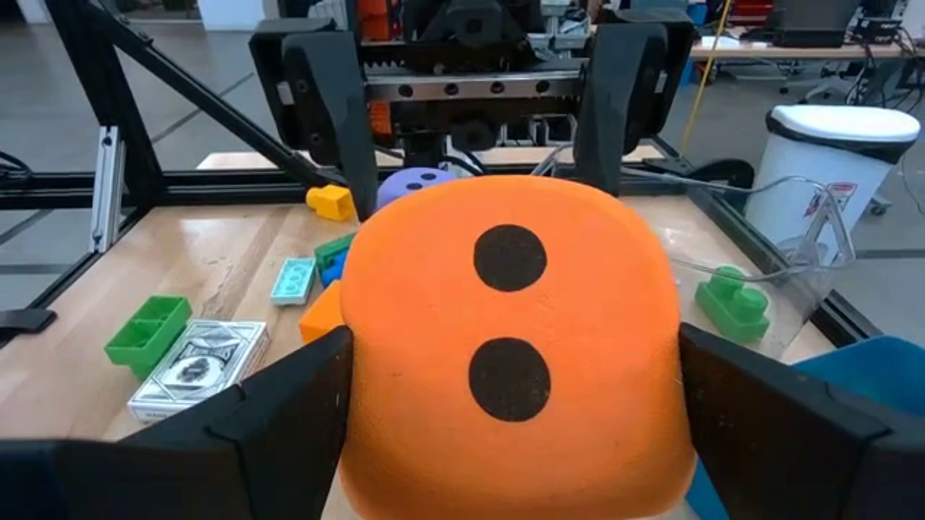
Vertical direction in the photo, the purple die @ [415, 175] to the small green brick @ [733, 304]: down.
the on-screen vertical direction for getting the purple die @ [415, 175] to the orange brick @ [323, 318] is down
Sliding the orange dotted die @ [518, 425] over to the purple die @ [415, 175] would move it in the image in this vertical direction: up.
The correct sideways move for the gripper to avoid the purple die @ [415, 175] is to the right.
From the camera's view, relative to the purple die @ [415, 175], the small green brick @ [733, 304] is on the right.
